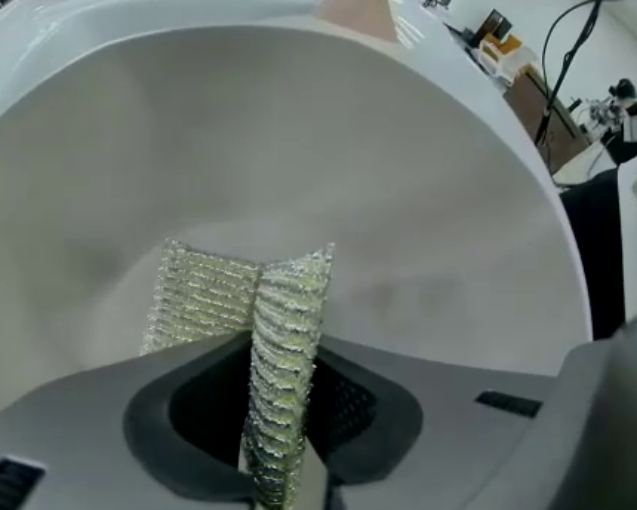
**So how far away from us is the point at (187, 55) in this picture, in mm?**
67 millimetres or so.

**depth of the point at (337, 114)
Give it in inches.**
It's roughly 4.2 inches from the lens.

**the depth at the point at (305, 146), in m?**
That's 0.113 metres.

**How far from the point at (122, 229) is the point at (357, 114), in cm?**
My estimate is 14.7 centimetres.

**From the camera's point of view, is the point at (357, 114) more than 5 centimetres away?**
yes

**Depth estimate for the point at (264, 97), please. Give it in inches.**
The point at (264, 97) sits about 3.7 inches away.

